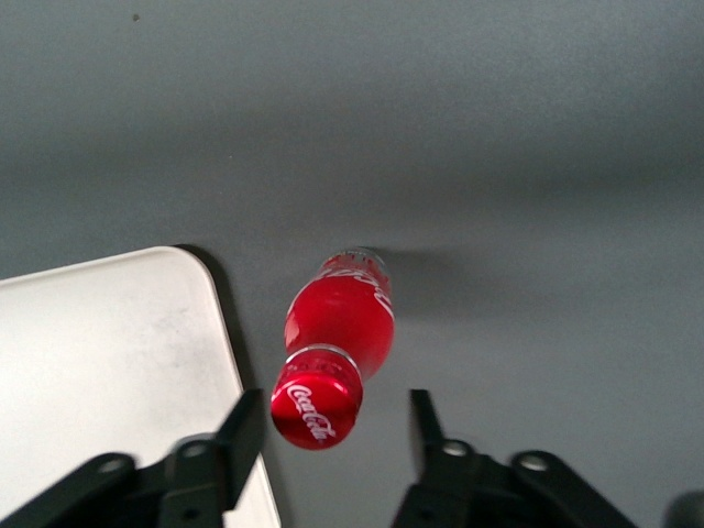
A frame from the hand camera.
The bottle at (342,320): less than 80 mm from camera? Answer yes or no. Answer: no
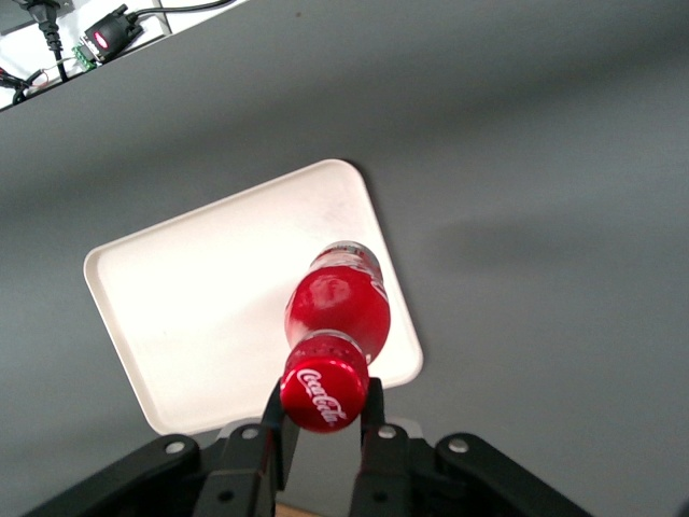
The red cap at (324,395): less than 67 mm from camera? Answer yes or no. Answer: no
